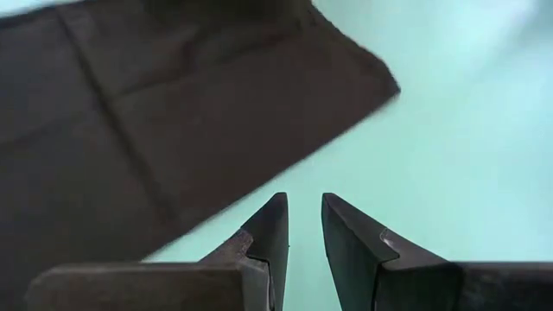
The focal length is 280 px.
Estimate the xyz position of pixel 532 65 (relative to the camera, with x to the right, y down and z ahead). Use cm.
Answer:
(27.0, -9.9, 29.5)

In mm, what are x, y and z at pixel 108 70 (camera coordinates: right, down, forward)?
(-132, -68, 214)

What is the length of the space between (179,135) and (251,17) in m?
0.147

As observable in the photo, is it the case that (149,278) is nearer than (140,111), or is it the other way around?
(149,278)

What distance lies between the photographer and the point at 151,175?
0.584 feet

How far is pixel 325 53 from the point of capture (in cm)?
25.7

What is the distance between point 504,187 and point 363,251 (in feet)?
0.686

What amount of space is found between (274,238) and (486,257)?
0.179 metres

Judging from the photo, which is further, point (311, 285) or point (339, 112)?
point (339, 112)

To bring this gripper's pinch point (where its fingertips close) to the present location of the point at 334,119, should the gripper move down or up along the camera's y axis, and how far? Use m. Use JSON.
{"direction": "up", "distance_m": 0.049}

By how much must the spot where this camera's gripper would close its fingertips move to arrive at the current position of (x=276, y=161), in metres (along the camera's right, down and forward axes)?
(-0.012, -0.017, 0.085)

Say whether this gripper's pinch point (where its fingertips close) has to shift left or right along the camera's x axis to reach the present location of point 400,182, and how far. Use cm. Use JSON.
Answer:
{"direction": "right", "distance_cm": 7.7}

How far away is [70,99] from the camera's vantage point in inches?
7.80

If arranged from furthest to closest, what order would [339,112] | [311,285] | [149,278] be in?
[339,112] > [311,285] > [149,278]

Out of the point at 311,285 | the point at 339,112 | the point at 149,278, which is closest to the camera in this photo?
the point at 149,278

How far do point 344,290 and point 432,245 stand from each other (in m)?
0.129

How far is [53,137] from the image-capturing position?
18.2 cm

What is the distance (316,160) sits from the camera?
7.85 inches

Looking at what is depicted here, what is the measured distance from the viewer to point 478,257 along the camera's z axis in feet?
0.588

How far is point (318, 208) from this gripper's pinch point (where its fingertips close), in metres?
0.075

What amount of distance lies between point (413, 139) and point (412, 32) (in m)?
0.144

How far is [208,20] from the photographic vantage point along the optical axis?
25.7cm

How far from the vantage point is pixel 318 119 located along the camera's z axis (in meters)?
0.217

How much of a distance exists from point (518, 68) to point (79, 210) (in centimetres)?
40.6

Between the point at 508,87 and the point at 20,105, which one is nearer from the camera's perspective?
the point at 20,105

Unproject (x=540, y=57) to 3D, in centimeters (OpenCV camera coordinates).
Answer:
(28.6, -11.0, 30.4)

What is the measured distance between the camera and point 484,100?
25.6cm
